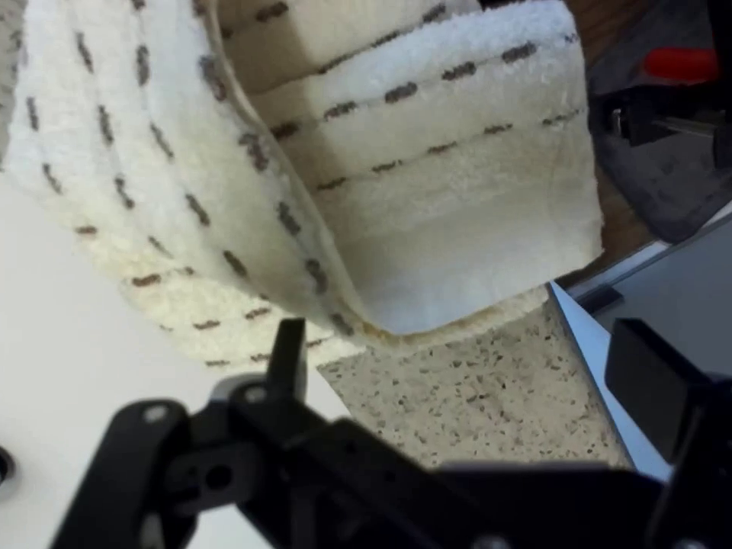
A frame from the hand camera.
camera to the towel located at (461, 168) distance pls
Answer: 7.0 in
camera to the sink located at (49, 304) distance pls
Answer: 9.5 in
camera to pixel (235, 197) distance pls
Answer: 5.4 in
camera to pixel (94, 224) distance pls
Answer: 6.7 in
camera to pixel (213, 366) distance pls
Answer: 8.4 in
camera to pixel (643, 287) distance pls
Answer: 47.4 in
